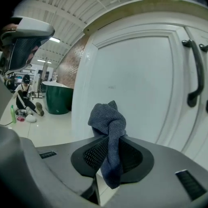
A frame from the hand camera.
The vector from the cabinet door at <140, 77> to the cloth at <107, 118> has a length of 3.6 inches.
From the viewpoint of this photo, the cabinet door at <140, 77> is 3.4 inches away.
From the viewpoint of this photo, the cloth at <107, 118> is 4.1 inches away.
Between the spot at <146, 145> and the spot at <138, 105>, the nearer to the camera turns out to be the spot at <146, 145>.
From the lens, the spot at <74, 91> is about 9.8 inches away.
